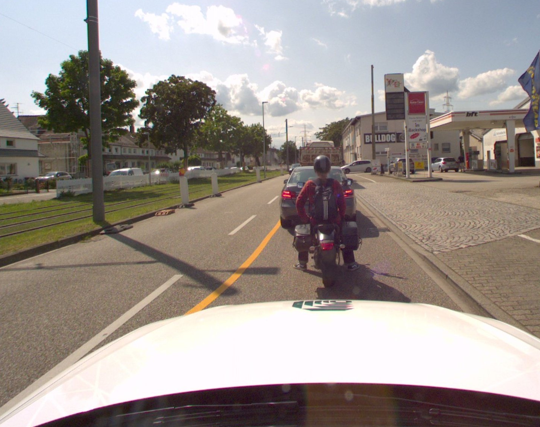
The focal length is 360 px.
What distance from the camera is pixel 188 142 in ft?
156

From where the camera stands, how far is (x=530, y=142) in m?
37.6

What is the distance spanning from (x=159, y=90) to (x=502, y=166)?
3487 centimetres

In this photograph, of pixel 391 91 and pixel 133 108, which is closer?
pixel 391 91

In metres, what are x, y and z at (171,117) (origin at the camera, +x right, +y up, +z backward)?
(-10.26, 10.18, -39.39)

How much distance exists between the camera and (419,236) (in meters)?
7.00

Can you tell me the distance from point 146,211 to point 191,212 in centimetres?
150

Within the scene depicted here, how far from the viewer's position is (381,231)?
7.96 m

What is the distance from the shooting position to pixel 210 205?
1511cm

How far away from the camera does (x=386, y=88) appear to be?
77.4ft

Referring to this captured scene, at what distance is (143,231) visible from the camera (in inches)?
389

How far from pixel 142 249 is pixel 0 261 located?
2.32 m

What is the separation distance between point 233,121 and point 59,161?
23.9 meters

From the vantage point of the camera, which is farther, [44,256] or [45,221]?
[45,221]

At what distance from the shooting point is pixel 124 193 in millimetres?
25954

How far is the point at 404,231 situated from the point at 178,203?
10537 mm

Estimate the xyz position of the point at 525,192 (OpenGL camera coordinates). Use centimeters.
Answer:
(998, 76, -1303)

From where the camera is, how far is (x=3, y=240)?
947cm

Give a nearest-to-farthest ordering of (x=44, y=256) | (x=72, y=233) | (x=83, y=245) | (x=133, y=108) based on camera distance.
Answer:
(x=44, y=256) → (x=83, y=245) → (x=72, y=233) → (x=133, y=108)

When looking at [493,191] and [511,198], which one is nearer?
[511,198]

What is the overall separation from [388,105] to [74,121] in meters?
20.7

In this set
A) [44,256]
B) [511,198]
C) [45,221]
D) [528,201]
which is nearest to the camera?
[44,256]

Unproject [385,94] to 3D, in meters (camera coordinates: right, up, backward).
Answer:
(8.19, 8.20, -23.93)
